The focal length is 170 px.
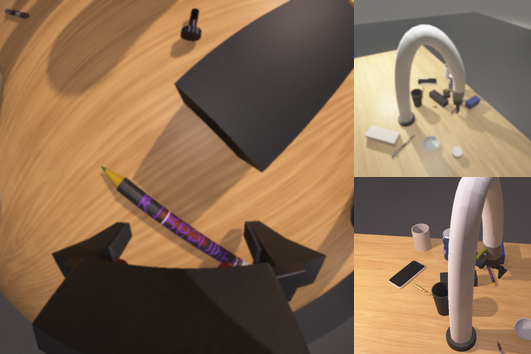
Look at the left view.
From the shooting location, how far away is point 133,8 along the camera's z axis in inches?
2.98

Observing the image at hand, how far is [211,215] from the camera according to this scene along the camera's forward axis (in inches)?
4.19

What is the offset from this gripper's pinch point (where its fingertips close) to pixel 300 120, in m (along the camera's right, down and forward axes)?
(0.041, -0.055, -0.052)

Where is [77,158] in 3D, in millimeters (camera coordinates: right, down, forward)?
(-73, -13, 108)

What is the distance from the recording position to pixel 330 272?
0.365 feet

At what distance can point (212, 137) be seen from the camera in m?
0.094

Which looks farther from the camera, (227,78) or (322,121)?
(322,121)

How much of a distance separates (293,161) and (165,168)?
82mm

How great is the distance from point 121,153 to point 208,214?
68 mm

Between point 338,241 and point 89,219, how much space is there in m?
0.225

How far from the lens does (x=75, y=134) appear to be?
0.104m

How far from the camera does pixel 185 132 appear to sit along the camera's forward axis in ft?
0.312

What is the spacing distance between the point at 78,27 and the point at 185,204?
16.3 cm

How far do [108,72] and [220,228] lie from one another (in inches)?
5.08

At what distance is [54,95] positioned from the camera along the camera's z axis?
98 millimetres

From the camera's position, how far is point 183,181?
0.338 feet

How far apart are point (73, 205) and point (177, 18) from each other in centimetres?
15.5

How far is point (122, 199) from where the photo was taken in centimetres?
11.1

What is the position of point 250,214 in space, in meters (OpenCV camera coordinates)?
(0.048, 0.025, 0.103)

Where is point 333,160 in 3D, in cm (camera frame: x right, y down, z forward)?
(11.3, -1.2, 8.5)

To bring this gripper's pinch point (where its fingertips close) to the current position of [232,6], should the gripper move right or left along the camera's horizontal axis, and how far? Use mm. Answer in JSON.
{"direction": "right", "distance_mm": 27}

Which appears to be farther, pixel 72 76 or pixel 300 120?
pixel 72 76

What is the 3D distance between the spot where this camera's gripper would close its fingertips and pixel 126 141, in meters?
0.066
